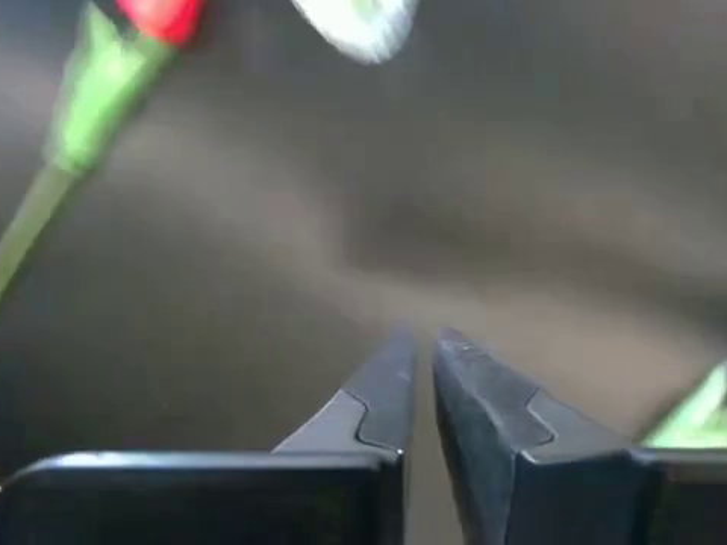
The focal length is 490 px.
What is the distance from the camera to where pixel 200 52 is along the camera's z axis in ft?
1.06

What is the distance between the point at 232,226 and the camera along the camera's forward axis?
335mm

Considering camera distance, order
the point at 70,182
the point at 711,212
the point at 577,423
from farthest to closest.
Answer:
the point at 70,182 > the point at 711,212 > the point at 577,423

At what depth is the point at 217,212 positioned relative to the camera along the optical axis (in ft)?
1.10

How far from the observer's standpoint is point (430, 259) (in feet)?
1.05

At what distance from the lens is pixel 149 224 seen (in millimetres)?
343

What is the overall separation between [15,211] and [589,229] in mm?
391

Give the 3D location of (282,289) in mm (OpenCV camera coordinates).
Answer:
(-54, 12, 336)

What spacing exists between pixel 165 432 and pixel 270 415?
3.12 inches

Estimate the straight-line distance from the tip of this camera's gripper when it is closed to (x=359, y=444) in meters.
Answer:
0.05

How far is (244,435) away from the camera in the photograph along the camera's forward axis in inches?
13.90

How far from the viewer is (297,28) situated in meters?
0.31

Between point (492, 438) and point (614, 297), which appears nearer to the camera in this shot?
point (492, 438)

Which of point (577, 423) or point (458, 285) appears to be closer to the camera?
point (577, 423)

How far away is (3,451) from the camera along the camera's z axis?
38.1 cm

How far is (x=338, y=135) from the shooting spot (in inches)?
12.55

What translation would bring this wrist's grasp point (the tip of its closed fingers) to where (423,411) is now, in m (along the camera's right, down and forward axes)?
(0.025, 0.076, 0.224)

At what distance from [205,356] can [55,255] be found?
0.420ft

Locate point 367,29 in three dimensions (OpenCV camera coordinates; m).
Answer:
(0.003, -0.153, 0.307)

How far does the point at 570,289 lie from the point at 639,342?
57 millimetres

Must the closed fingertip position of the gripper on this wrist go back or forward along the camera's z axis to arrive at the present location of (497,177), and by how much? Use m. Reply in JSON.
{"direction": "forward", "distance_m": 0.200}

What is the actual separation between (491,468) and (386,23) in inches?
11.78

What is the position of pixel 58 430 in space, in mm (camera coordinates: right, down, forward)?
(-225, 117, 372)

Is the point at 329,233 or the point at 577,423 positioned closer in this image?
the point at 577,423

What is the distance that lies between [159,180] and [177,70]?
73mm

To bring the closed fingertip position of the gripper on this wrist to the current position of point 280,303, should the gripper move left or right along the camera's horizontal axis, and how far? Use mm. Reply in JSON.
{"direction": "left", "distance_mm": 71}

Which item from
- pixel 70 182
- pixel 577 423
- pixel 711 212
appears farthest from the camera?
pixel 70 182
